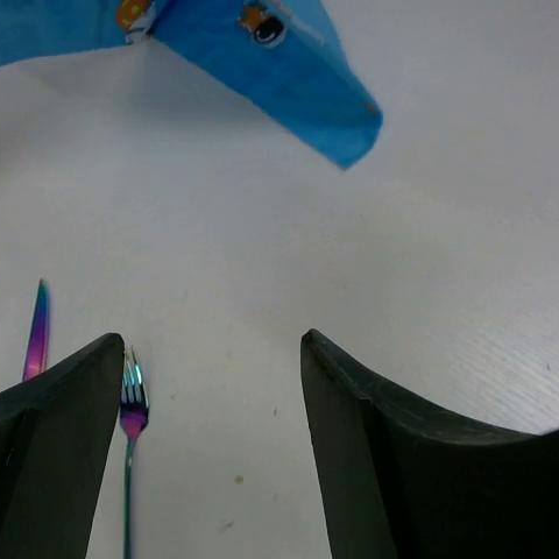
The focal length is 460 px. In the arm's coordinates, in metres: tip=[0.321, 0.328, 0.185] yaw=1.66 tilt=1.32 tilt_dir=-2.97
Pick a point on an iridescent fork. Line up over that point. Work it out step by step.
Iridescent fork: at (135, 404)
Going straight down, the gripper lands at: (302, 413)
Gap right in the image ≈ -0.116 m
Gap up in the image ≈ 0.012 m
Image right, in the arm's axes = (cos(yaw), sin(yaw)) = (cos(1.66), sin(1.66)) = (-0.089, 0.996)
Image up, in the arm's axes = (-sin(yaw), cos(yaw)) = (-0.996, -0.089)
Move = gap right × image right + gap up × image up = -0.116 × (-0.089, 0.996) + 0.012 × (-0.996, -0.089) = (-0.002, -0.117) m
Target = tip + move = (0.321, 0.328) + (-0.002, -0.117) = (0.319, 0.211) m
Distance to move = √((-0.002)² + (-0.117)²) = 0.117 m
Lined up to begin with (within 0.02 m)? 0.117 ≥ 0.02, so no
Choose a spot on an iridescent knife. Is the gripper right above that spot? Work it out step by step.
Iridescent knife: at (36, 340)
Going straight down, the gripper lands at: (302, 413)
Gap right in the image ≈ -0.211 m
Gap up in the image ≈ 0.070 m
Image right, in the arm's axes = (cos(yaw), sin(yaw)) = (cos(1.66), sin(1.66)) = (-0.089, 0.996)
Image up, in the arm's axes = (-sin(yaw), cos(yaw)) = (-0.996, -0.089)
Move = gap right × image right + gap up × image up = -0.211 × (-0.089, 0.996) + 0.070 × (-0.996, -0.089) = (-0.051, -0.216) m
Target = tip + move = (0.321, 0.328) + (-0.051, -0.216) = (0.270, 0.112) m
Distance to move = √((-0.051)² + (-0.216)²) = 0.222 m
Lined up (within 0.02 m)? 0.222 ≥ 0.02, so no
